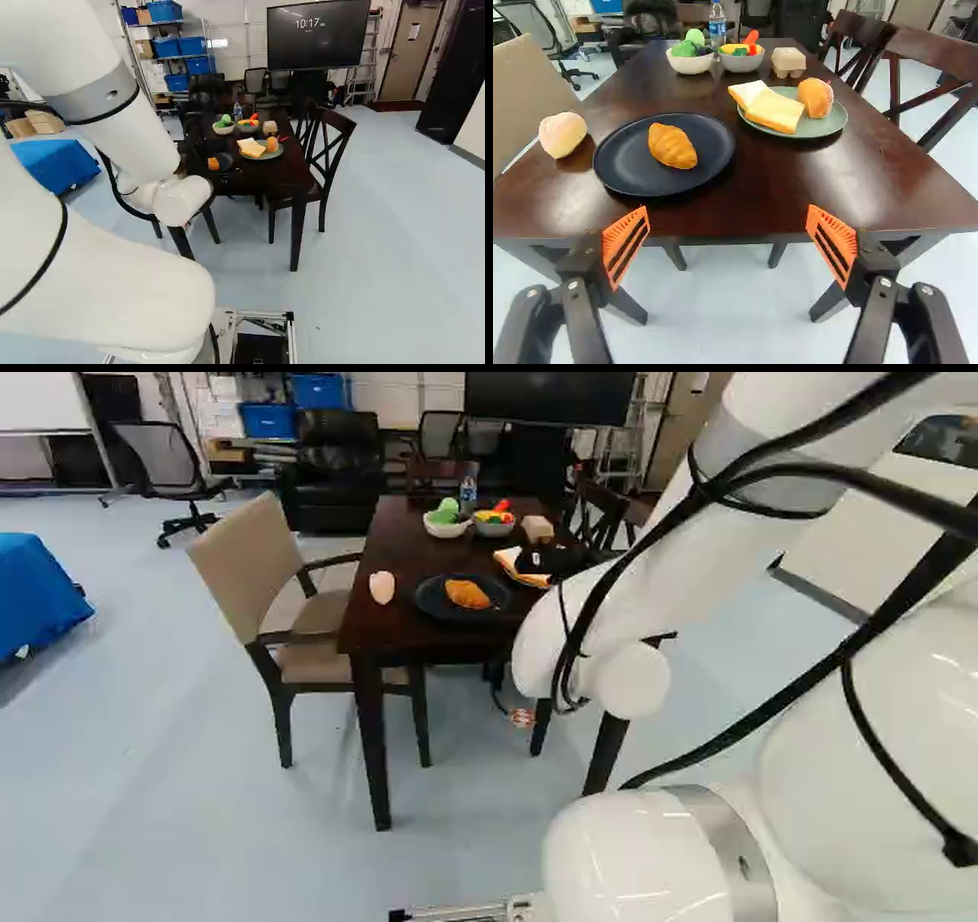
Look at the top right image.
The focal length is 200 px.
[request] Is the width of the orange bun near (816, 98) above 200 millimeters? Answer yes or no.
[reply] no
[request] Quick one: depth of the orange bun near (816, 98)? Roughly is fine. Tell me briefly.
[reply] About 454 millimeters from the camera.
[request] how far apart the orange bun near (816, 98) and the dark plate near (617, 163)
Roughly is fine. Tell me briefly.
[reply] Around 434 millimeters, point to point.
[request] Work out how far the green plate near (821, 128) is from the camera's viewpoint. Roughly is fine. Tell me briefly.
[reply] Looks like 440 millimeters.
